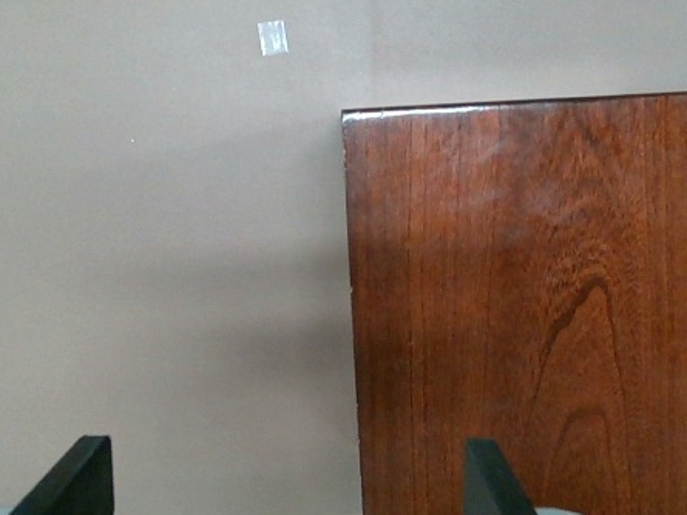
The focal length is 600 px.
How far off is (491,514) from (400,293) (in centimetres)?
26.1

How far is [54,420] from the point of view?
0.62 metres

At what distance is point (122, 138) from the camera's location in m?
0.56

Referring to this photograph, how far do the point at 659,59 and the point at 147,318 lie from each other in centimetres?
55.3

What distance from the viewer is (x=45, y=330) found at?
603mm

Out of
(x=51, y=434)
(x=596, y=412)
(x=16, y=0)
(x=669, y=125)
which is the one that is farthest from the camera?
(x=51, y=434)

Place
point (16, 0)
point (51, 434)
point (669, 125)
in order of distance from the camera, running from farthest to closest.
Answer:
1. point (51, 434)
2. point (16, 0)
3. point (669, 125)

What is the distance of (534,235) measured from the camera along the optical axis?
1.235ft

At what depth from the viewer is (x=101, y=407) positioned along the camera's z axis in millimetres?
622

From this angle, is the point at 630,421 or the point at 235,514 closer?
the point at 630,421

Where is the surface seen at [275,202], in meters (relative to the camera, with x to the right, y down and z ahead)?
(-0.066, -0.054, 0.578)

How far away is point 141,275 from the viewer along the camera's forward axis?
59.1 centimetres

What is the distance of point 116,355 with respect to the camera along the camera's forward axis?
609 mm

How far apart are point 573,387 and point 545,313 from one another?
0.180 feet

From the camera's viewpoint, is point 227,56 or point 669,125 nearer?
point 669,125

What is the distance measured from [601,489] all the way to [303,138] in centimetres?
37.5

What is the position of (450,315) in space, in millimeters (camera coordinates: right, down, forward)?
(68, 36, 387)

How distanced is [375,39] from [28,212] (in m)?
0.38

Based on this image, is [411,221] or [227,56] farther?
[227,56]

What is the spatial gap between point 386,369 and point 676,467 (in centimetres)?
20.9

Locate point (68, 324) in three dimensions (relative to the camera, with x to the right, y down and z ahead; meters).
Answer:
(-0.279, 0.068, 0.601)

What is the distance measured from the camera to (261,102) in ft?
1.83

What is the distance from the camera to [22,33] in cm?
53.7
